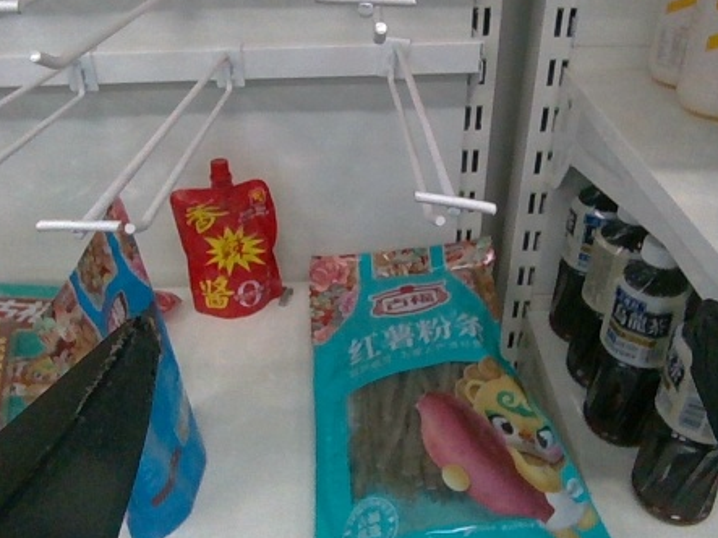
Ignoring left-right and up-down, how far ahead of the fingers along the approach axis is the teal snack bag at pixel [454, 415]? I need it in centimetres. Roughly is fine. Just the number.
27

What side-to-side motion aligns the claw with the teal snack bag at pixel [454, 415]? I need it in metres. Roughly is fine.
right by 0.07

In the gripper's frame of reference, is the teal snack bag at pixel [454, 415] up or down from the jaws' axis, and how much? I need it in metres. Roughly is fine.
down by 0.33

